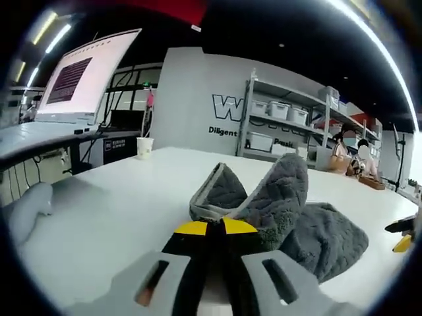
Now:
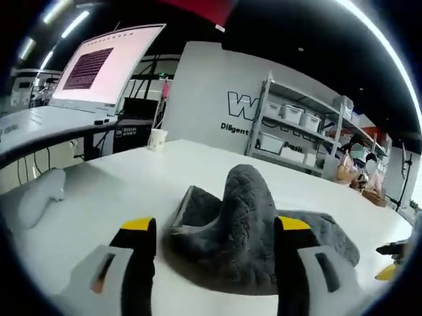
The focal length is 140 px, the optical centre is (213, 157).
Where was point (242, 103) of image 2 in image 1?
[228, 105]
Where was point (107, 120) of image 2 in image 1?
[88, 129]
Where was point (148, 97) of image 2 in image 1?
[133, 108]
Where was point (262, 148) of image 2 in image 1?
[252, 147]
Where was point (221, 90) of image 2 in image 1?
[205, 94]
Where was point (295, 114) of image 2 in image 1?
[282, 110]
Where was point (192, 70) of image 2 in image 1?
[175, 76]
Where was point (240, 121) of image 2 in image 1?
[227, 123]
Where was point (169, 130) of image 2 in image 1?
[155, 138]
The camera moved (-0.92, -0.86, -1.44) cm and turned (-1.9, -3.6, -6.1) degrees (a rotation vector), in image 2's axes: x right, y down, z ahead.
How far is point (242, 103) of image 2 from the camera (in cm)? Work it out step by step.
Same point in image 1: (228, 105)
Lens distortion: small
With the camera's turn undone = (228, 105) rotated by (1.9, 3.6, 6.1) degrees = (243, 102)
Parallax in x = 243 − 242 = 1 px, too small to triangulate
Depth ≈ 248.0 cm
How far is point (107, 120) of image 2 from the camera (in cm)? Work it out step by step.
Same point in image 1: (88, 129)
Lens distortion: too large to triangulate
Depth ≈ 17.7 cm
